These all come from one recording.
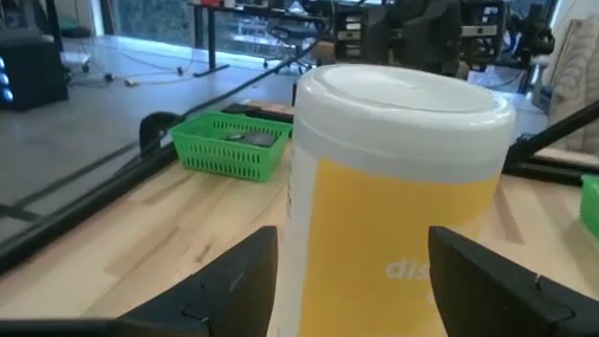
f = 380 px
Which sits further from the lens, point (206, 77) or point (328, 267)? I'd go with point (206, 77).
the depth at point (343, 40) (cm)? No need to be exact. It's 44 cm away.
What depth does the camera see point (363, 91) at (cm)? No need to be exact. Close to 16 cm.
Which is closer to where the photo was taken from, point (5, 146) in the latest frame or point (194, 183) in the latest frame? Point (194, 183) in the latest frame, by the look of it.
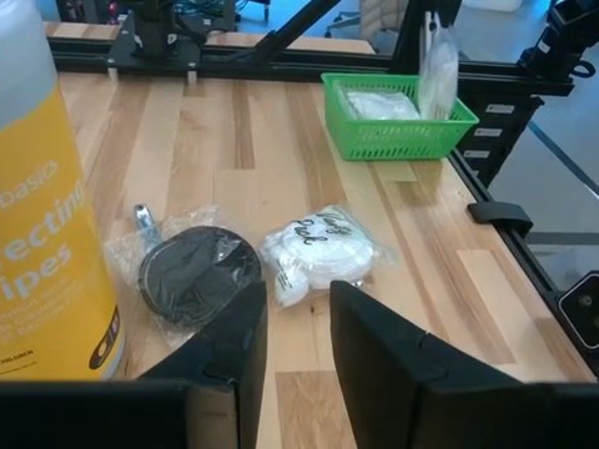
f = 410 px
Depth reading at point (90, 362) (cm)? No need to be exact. That's 21 cm.
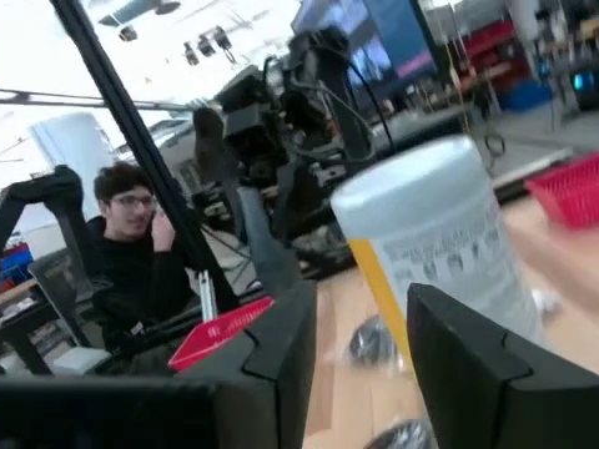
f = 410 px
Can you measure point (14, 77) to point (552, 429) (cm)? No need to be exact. roughly 399 cm
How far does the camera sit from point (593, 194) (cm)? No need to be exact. Approximately 50 cm.
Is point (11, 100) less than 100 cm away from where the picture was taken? no
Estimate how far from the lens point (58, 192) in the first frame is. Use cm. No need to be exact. Looks like 214 cm.
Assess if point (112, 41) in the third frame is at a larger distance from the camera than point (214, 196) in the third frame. yes
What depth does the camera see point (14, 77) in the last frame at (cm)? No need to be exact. Roughly 319 cm from the viewpoint.
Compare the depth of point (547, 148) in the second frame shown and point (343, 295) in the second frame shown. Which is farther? Point (547, 148) in the second frame shown is farther.
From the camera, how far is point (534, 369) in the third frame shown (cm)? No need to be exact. Approximately 6 cm.
